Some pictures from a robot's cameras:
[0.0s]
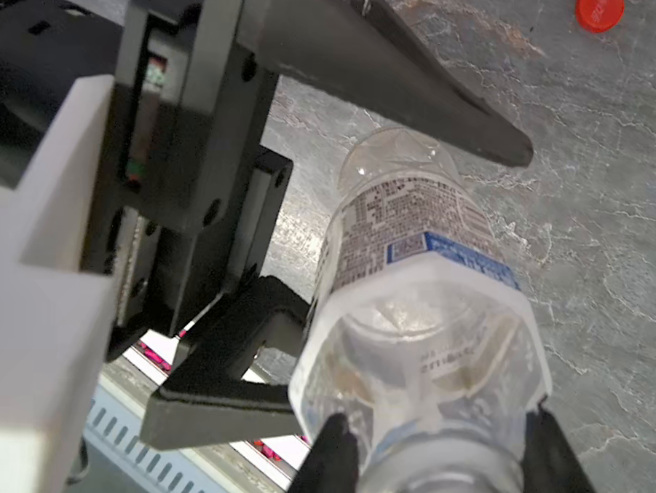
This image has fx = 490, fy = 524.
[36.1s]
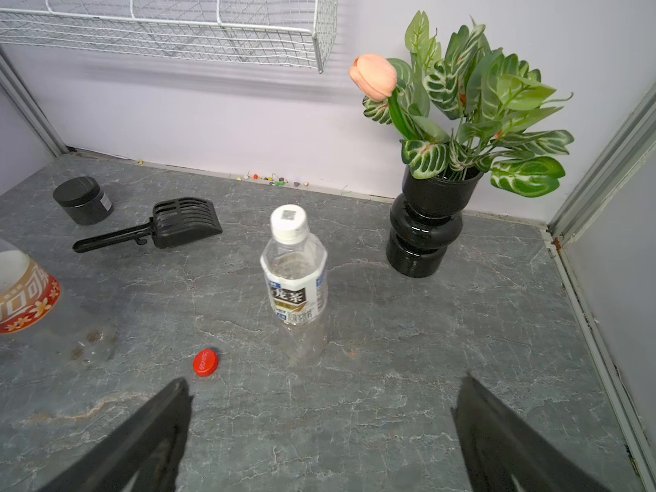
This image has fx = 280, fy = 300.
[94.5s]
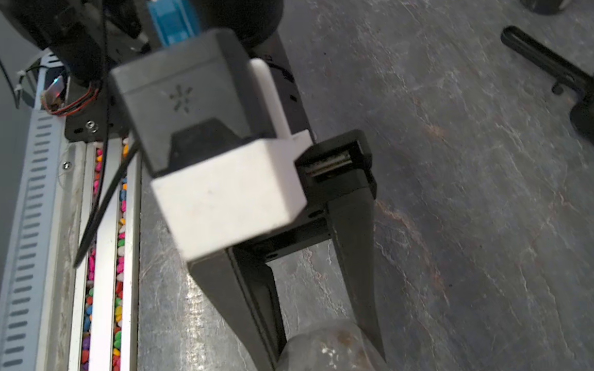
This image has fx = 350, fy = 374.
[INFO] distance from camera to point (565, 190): 0.350 m.
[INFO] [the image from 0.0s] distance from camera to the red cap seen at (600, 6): 0.266 m.
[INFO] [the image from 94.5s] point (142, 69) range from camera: 0.084 m.
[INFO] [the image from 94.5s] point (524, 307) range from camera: 0.304 m.
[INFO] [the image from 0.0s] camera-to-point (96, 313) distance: 0.087 m.
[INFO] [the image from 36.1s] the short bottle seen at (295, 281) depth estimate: 0.240 m.
